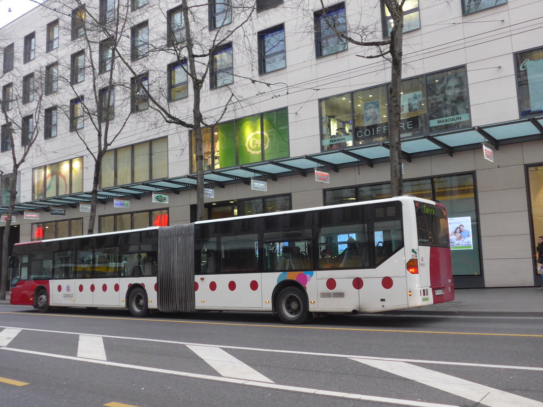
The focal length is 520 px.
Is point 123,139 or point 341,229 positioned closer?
point 341,229

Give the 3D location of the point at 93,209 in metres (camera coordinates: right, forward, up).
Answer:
(-8.52, 25.07, -0.28)

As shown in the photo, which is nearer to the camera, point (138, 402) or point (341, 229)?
point (138, 402)

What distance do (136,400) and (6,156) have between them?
37581 mm

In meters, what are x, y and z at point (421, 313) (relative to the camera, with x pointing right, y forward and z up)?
(3.85, 13.40, -2.81)

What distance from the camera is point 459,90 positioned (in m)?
18.5

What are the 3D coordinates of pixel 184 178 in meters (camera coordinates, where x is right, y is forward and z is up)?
(-4.00, 23.93, 1.15)

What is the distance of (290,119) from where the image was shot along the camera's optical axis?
891 inches

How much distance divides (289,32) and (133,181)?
40.3 feet

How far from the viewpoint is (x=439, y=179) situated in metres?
19.1

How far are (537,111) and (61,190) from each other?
27741 millimetres

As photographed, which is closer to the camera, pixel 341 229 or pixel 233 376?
pixel 233 376

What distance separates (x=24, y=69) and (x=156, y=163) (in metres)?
16.6

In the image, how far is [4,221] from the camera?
1459 inches

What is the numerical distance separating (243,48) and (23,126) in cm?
1492

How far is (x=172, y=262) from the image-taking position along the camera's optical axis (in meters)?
15.6

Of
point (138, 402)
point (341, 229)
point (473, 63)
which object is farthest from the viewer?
point (473, 63)

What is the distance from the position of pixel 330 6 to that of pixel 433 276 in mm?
13945

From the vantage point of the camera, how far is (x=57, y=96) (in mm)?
34399

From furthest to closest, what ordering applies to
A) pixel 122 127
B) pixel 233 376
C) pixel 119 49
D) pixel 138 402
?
pixel 119 49, pixel 122 127, pixel 233 376, pixel 138 402

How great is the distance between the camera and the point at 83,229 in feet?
105

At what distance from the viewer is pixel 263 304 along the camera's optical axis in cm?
1322

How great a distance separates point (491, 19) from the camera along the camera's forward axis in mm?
17974
